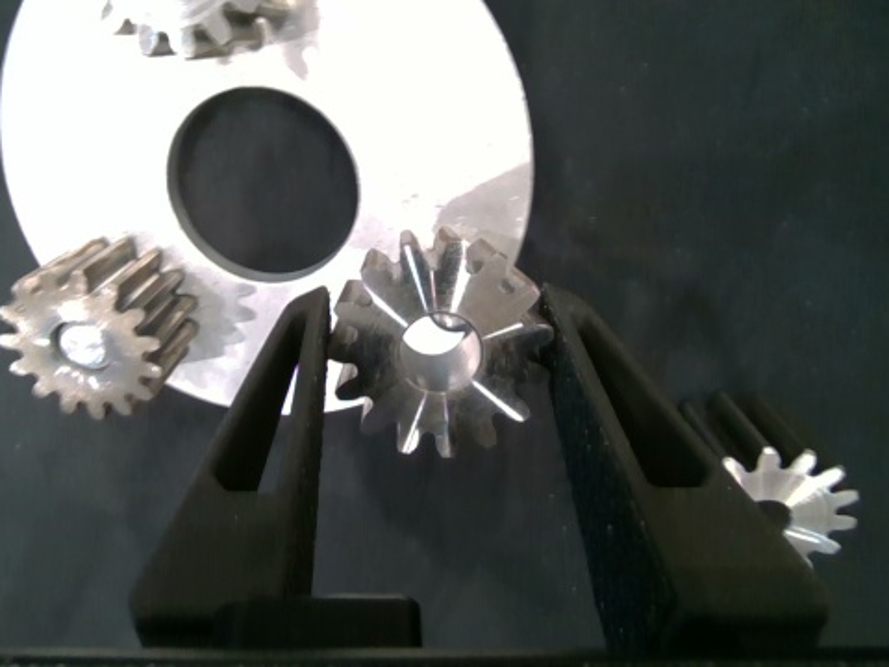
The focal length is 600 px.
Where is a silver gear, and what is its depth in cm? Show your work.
Location: (95, 314)
Endpoints: (34, 391), (159, 265)
Span in the image = sqrt((159 - 34)^2 + (391 - 265)^2) = 177 px
Physical span ≈ 4.4 cm
Depth = focal length * physical span / span in the image = 600 * 4.4 / 177 = 14.9 cm
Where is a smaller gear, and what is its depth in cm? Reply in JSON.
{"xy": [795, 493], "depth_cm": 15.6}
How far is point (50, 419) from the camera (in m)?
0.20
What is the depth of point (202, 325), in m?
0.17
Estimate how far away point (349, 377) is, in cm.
11.3
